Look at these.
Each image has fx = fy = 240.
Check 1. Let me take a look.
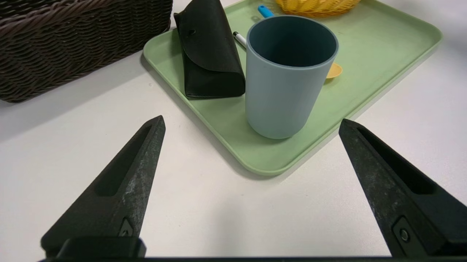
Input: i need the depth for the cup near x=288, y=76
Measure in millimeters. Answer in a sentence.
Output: The distance between the lens and the cup near x=288, y=76 is 175 mm.
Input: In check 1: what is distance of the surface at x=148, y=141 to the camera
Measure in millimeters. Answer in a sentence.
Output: Seen from the camera, the surface at x=148, y=141 lies at a depth of 97 mm.
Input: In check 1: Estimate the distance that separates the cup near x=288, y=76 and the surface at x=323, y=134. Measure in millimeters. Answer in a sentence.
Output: In the real scene, the cup near x=288, y=76 and the surface at x=323, y=134 are separated by 116 mm, point to point.
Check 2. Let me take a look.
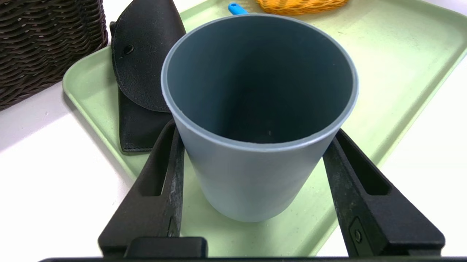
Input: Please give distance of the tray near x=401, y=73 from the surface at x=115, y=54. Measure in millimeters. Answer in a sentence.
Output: The actual distance between the tray near x=401, y=73 and the surface at x=115, y=54 is close to 278 mm.
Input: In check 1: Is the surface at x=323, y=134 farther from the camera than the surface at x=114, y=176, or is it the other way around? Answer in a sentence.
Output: From the camera's viewpoint, the farther of the surface at x=323, y=134 and the surface at x=114, y=176 is the surface at x=323, y=134.
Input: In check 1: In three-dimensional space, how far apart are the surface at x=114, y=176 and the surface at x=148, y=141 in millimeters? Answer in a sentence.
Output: The distance separating the surface at x=114, y=176 and the surface at x=148, y=141 is roughly 21 mm.
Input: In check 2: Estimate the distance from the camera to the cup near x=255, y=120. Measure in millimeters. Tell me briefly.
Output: The depth of the cup near x=255, y=120 is 161 mm.
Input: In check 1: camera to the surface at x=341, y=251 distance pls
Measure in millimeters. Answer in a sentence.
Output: The surface at x=341, y=251 appears at a camera distance of 200 mm.
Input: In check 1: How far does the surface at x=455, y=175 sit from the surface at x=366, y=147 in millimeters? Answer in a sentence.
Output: The surface at x=455, y=175 lies at a distance from the surface at x=366, y=147 of about 231 mm.
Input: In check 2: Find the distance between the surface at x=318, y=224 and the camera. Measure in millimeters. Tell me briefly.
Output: The scene depth at the surface at x=318, y=224 is 157 mm.
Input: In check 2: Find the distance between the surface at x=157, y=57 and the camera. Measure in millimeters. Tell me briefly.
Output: The surface at x=157, y=57 sits 195 mm from the camera.
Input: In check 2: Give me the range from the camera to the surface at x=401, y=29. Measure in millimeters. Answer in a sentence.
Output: The distance from the camera to the surface at x=401, y=29 is 281 mm.
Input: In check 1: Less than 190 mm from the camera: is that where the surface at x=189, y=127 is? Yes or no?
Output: No.
